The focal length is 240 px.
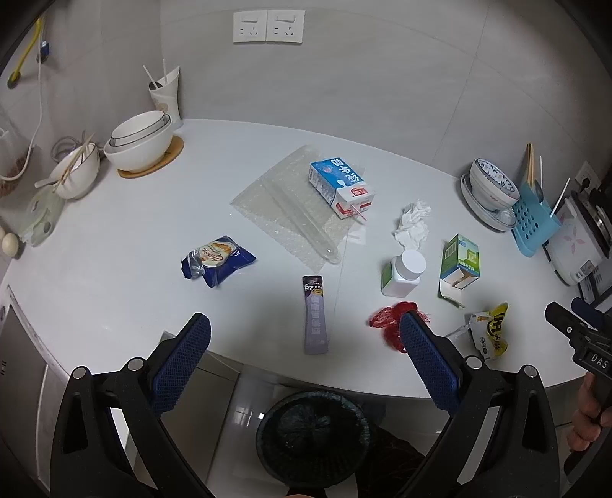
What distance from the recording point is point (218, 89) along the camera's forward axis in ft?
1.60

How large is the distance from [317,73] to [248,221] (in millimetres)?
382

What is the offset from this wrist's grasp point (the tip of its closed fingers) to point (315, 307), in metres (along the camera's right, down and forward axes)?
(0.015, 0.034, 0.161)

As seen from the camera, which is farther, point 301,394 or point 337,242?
point 301,394

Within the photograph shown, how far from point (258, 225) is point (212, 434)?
2.504ft

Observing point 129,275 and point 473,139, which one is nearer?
point 129,275

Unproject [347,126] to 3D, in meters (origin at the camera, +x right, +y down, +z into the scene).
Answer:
(0.107, -0.310, 0.519)

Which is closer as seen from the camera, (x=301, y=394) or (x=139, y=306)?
(x=139, y=306)

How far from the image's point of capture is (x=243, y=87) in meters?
0.48

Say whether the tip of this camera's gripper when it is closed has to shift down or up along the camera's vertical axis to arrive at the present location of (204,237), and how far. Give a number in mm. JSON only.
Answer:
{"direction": "up", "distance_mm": 58}

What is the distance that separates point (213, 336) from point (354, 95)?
0.55 meters

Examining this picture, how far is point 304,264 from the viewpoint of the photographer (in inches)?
12.90

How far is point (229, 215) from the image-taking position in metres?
0.37

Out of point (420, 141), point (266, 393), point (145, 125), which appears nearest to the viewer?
point (145, 125)

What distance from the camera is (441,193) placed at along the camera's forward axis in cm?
47.3

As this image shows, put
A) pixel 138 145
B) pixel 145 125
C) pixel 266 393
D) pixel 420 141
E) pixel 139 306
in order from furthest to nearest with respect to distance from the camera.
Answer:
pixel 266 393
pixel 420 141
pixel 145 125
pixel 138 145
pixel 139 306

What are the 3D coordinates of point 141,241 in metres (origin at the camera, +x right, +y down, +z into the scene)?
(-0.266, -0.018, 0.321)

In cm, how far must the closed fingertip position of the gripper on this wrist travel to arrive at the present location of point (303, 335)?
15.4

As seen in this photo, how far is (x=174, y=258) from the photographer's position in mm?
310

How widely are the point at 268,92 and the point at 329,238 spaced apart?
0.42 meters

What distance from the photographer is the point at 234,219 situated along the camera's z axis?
0.36m

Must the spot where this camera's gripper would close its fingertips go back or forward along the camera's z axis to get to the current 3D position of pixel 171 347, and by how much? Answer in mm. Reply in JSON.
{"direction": "back", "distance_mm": 56}

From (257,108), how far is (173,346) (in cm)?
61.4

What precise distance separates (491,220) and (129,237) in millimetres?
720

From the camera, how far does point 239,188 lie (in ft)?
1.33

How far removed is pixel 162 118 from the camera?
375 millimetres

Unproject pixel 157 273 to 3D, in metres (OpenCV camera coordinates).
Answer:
(-0.212, 0.031, 0.293)
